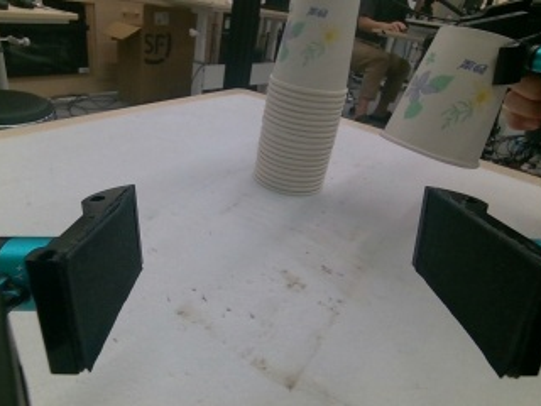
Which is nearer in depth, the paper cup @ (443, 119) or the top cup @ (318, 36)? The paper cup.
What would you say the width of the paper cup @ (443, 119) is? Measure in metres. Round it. 0.06 m.
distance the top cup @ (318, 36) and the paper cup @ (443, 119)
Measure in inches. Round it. 5 in.
